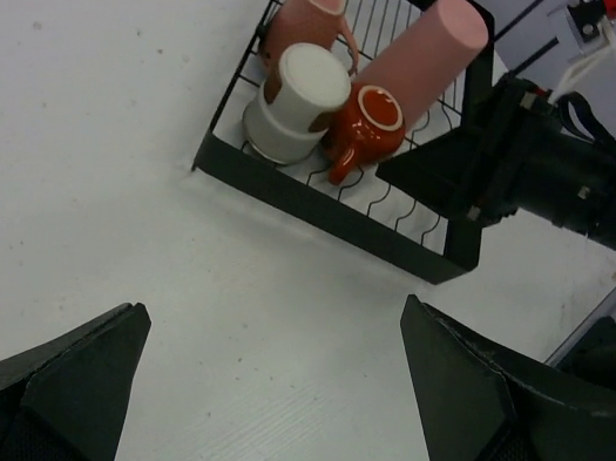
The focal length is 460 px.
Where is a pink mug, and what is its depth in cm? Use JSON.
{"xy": [312, 14], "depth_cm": 40.5}
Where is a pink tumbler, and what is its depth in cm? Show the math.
Position in the image: (421, 62)
Opposite edges: (403, 32), (453, 79)
Apparent size = √((453 - 403)² + (79 - 32)²) = 69 px
Actual size ≈ 6.6 cm
Depth = focal length × actual size / apparent size = 460 × 6.6 / 69 = 44.0 cm
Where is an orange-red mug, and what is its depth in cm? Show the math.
Position in the image: (366, 131)
Opposite edges: (335, 185), (389, 94)
Apparent size = √((389 - 335)² + (185 - 94)²) = 106 px
Actual size ≈ 10.4 cm
Depth = focal length × actual size / apparent size = 460 × 10.4 / 106 = 45.1 cm
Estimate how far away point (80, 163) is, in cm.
38.2
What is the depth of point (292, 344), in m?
0.41
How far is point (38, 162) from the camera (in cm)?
36.8
